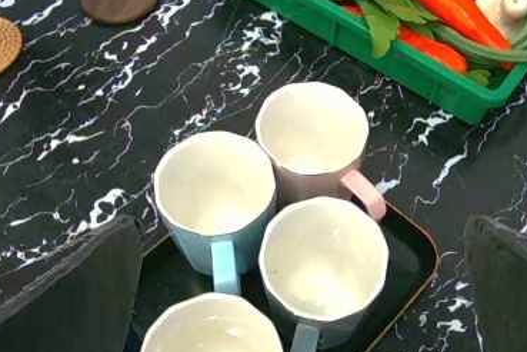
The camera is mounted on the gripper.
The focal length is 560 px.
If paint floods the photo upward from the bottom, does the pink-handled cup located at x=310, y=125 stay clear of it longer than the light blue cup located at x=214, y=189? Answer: Yes
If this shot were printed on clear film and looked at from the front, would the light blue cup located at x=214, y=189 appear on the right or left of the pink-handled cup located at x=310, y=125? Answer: Left
